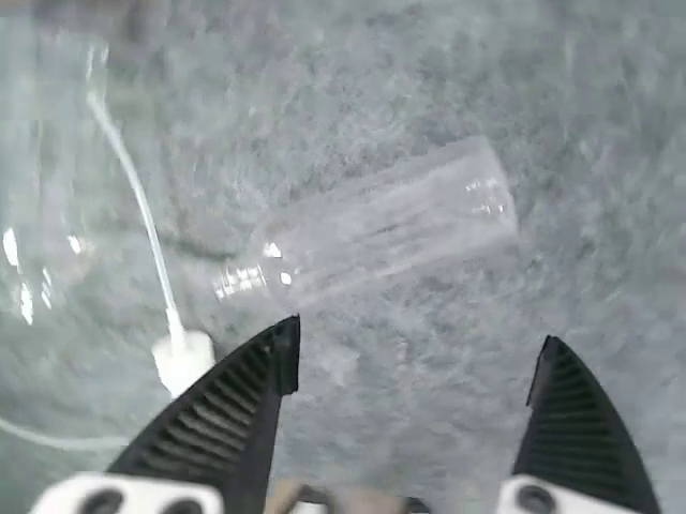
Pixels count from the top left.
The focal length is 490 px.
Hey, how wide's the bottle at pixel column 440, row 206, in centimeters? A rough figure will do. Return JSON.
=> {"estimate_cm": 4}
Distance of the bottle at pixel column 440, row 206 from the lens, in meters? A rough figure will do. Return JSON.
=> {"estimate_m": 0.20}
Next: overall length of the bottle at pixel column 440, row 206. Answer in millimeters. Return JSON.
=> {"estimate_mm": 129}
